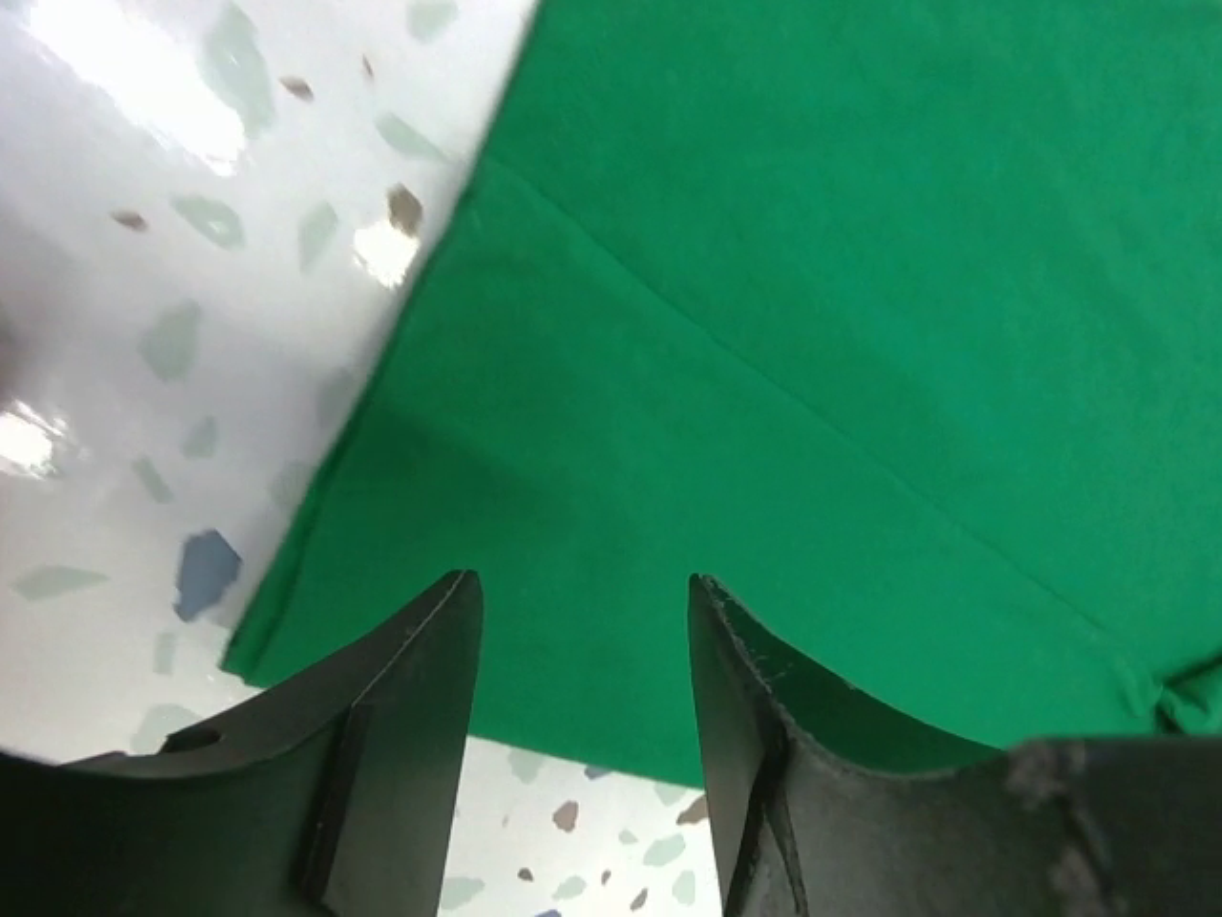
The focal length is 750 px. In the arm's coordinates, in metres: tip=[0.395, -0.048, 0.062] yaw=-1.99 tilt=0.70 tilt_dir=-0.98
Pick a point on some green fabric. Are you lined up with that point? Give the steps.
Green fabric: pixel (816, 304)
Spot straight below the gripper: (511, 516)
Gap right in the picture ≈ 0.093 m
Gap up in the picture ≈ 0.051 m
Picture right, in the arm's axes = (cos(yaw), sin(yaw)) = (cos(-1.99), sin(-1.99)) = (-0.407, -0.913)
Picture up, in the arm's axes = (-sin(yaw), cos(yaw)) = (0.913, -0.407)
Move = gap right × picture right + gap up × picture up = 0.093 × (-0.407, -0.913) + 0.051 × (0.913, -0.407) = (0.009, -0.106) m
Target = tip + move = (0.395, -0.048) + (0.009, -0.106) = (0.404, -0.154) m
Distance to move = √(0.009² + (-0.106)²) = 0.106 m
Lined up (within 0.02 m)? 0.106 ≥ 0.02, so no
